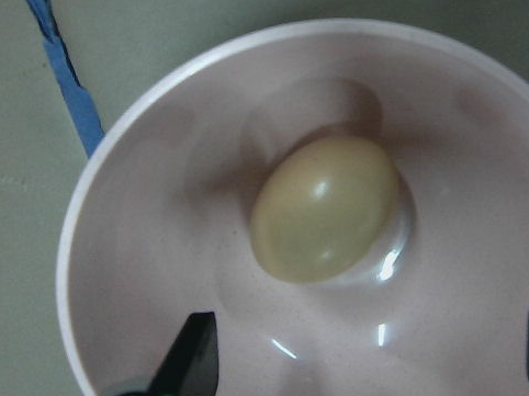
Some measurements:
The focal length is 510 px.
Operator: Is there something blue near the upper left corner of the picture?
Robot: Yes, a blue strip.
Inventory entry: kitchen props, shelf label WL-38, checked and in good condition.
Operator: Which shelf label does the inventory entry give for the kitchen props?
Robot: The shelf label is WL-38.
Operator: Does the end effector have to travel left to line up with the pink bowl at 138,162? Reply YES or NO.
Robot: YES
Operator: Do I correct left or right to get aligned with the brown egg at 324,208?
Robot: Left
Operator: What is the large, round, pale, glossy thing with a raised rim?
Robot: It looks like a bowl.
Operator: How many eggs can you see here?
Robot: There is one egg.
